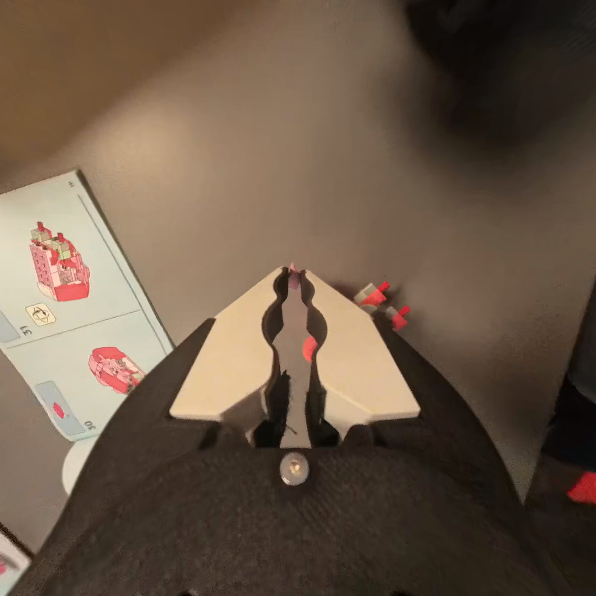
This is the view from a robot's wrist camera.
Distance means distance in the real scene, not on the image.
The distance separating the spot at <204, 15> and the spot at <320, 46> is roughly 0.064 metres.
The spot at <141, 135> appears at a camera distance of 0.151 metres.
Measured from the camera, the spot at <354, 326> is 0.093 metres away.
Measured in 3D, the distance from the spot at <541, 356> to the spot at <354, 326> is 0.229 metres.
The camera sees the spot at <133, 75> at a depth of 0.141 metres.
